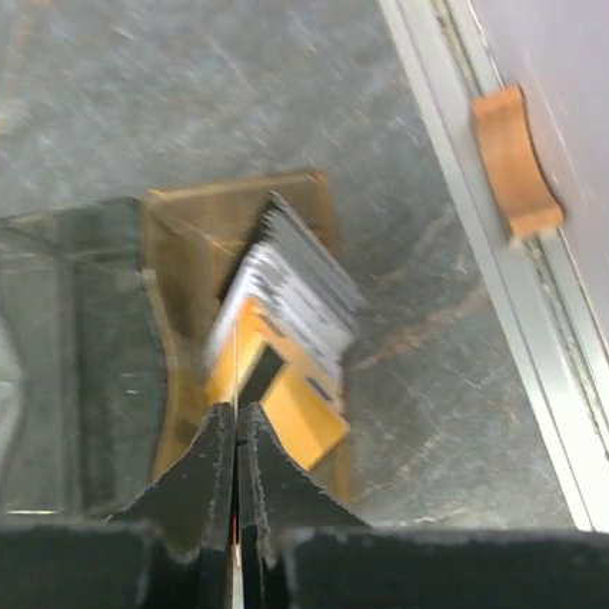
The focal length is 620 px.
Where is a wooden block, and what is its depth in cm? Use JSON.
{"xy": [531, 210], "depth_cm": 31.1}
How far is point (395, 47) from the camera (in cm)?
30.9
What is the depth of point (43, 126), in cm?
36.2
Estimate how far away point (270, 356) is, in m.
0.251
